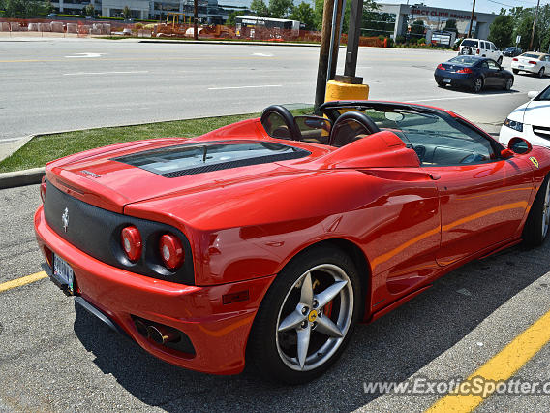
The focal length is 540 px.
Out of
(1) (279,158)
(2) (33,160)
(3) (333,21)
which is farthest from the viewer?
(3) (333,21)

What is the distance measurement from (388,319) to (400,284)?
0.40 metres

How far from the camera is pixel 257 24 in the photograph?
58862 mm

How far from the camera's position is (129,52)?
80.2ft

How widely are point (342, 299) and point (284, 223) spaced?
0.66m

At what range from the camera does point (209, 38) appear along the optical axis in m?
43.4

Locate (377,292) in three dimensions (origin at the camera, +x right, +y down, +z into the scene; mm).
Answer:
(564, 473, 2982)

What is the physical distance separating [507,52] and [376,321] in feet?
250

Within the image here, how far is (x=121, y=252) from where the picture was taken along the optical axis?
8.09ft

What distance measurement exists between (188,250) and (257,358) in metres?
0.62

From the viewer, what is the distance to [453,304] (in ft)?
12.1

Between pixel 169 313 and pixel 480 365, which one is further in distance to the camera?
pixel 480 365

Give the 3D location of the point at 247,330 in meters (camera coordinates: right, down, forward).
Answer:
(-0.12, 0.54, 2.37)

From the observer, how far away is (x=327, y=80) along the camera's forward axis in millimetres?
10326

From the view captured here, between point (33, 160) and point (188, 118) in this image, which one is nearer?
point (33, 160)

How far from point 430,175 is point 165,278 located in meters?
1.78

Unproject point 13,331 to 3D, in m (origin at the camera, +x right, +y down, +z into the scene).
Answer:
(-1.49, 0.71, 3.13)

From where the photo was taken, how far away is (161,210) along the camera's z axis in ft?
7.61

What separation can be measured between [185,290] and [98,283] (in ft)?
1.66

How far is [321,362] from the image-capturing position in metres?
2.75

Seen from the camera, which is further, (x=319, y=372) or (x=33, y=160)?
(x=33, y=160)

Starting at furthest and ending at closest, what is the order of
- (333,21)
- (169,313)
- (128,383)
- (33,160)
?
(333,21)
(33,160)
(128,383)
(169,313)

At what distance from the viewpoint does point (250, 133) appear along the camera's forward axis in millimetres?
4321
